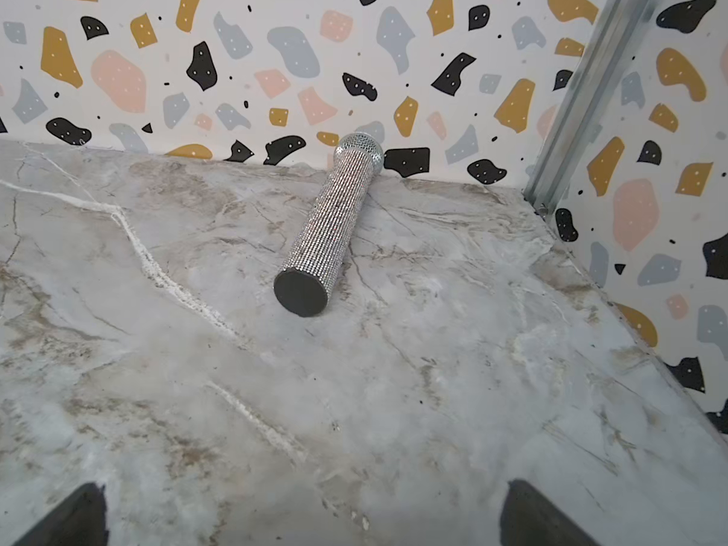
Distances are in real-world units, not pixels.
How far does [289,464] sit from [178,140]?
38.9 centimetres

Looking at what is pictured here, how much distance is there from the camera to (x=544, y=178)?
525 mm

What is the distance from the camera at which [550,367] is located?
290 millimetres

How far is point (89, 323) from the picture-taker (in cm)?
23.5

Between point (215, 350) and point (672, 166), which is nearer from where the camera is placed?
point (215, 350)

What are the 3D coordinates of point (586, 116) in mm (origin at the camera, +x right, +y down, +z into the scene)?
(236, -160, 481)

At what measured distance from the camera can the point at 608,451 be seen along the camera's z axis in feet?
0.815

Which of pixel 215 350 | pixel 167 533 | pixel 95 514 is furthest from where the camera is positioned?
pixel 215 350

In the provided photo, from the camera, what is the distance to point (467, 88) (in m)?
0.468

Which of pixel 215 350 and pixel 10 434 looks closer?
pixel 10 434

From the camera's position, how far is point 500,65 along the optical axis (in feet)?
1.509

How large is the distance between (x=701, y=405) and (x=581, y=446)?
17.7 cm

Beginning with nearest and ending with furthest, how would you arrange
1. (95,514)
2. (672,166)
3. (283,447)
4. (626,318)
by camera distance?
(95,514) < (283,447) < (672,166) < (626,318)

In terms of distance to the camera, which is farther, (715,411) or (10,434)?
(715,411)

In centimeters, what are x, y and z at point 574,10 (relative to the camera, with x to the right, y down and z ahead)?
(20.5, -24.6, 44.1)

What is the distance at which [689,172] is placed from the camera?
38.5 cm

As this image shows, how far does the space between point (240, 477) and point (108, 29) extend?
42.8cm

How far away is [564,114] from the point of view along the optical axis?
48.9 centimetres

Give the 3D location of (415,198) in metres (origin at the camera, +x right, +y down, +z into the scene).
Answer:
(0.050, -0.073, 0.438)

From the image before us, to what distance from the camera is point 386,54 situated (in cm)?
43.6

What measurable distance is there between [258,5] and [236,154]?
149mm

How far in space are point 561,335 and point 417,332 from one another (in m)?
0.107

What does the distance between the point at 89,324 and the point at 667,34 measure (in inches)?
20.84
